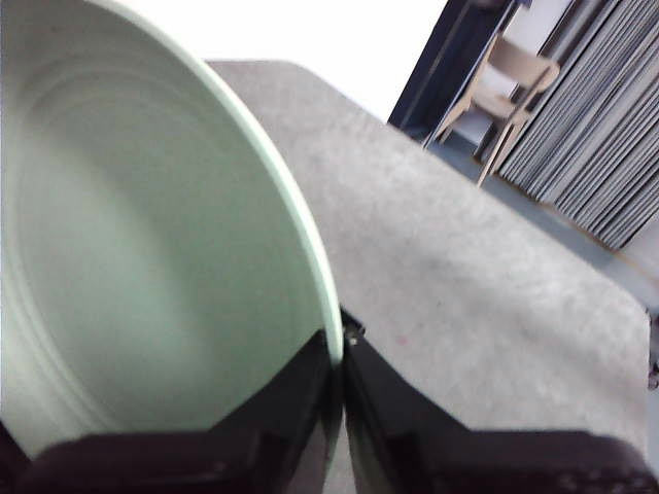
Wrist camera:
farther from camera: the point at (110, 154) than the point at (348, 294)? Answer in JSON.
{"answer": false}
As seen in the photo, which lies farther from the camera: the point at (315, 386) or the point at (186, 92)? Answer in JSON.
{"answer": "point at (186, 92)"}
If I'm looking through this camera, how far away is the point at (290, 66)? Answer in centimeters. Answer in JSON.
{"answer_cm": 93.0}
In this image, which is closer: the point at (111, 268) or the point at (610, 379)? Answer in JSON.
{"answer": "point at (111, 268)"}
